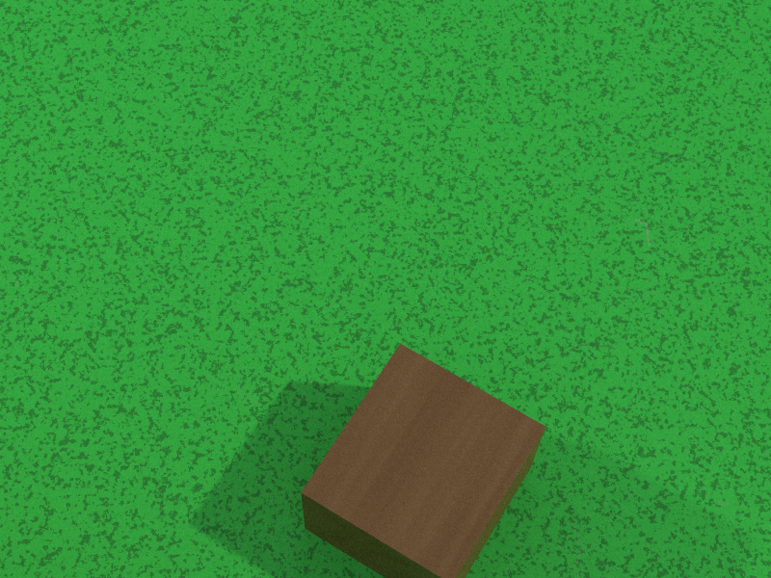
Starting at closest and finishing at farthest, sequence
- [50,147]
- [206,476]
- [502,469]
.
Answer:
[502,469] < [206,476] < [50,147]

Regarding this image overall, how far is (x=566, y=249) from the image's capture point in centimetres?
36.2

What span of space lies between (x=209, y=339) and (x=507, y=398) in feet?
0.248

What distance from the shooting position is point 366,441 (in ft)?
1.013

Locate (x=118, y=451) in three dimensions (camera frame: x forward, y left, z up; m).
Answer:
(0.336, 0.064, -0.039)

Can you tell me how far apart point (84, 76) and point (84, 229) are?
48mm

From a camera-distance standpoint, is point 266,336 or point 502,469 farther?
point 266,336

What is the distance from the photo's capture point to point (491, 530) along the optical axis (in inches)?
12.68

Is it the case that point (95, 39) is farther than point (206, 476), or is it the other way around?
point (95, 39)

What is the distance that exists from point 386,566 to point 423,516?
0.80 inches

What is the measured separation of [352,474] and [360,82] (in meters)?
0.125

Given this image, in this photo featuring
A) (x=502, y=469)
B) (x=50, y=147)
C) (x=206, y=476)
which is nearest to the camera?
(x=502, y=469)

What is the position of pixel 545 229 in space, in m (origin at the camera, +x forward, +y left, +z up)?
(0.365, -0.042, 0.015)

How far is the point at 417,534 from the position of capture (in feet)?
0.984

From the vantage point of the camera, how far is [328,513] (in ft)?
1.002

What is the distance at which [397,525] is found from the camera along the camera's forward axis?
0.986 ft

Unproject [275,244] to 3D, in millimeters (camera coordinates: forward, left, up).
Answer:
(361, 29, 12)

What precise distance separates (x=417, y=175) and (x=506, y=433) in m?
0.089

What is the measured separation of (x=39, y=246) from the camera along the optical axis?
0.360 meters

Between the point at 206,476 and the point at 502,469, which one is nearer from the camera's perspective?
the point at 502,469

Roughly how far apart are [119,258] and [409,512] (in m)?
0.108

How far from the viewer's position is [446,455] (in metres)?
0.308

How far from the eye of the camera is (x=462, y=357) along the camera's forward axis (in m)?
0.349
